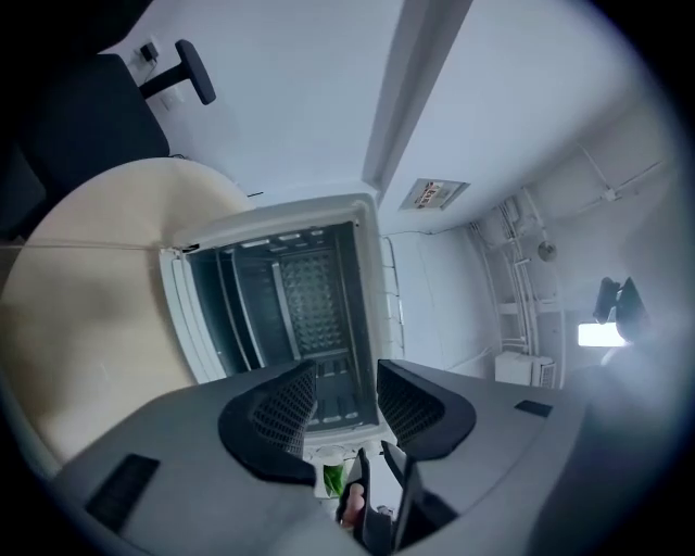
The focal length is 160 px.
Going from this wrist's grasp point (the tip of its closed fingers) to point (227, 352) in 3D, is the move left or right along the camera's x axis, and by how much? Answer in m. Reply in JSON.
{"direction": "left", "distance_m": 0.199}

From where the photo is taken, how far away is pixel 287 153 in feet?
2.768

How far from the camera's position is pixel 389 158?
1.003m

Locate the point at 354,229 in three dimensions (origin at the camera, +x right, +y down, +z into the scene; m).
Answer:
(0.006, -0.053, 0.183)

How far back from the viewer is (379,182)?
1236 millimetres

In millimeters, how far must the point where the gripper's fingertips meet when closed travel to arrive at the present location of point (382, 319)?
82

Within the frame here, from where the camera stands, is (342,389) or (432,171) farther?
(432,171)

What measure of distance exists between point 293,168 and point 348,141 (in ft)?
1.335

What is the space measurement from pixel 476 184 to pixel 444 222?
743 millimetres

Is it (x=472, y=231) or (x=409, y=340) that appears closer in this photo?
(x=409, y=340)

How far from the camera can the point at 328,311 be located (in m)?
0.436

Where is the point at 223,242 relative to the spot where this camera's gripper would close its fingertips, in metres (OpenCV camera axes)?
(-0.153, -0.092, 0.049)

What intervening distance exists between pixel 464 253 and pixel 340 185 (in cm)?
195.1

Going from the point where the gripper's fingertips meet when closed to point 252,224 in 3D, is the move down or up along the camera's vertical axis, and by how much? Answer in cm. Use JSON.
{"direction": "up", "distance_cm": 10.9}

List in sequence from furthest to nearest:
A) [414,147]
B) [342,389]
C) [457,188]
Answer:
[457,188], [414,147], [342,389]

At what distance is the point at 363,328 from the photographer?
0.211m

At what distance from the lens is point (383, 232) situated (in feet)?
6.283

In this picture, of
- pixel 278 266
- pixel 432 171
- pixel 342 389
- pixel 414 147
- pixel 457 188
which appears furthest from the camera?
pixel 457 188

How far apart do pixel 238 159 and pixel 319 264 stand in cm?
98.0

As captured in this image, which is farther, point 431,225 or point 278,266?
point 431,225

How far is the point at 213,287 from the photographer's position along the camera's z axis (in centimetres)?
20.5

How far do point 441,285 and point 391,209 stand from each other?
47.16 inches

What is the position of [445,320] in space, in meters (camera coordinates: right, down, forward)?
(1.217, 0.567, 1.857)

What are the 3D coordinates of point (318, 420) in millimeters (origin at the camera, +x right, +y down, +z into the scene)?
(-57, 269, 242)

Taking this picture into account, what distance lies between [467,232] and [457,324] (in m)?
1.349

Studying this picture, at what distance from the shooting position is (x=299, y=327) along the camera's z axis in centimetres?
42.6

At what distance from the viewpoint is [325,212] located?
0.545ft
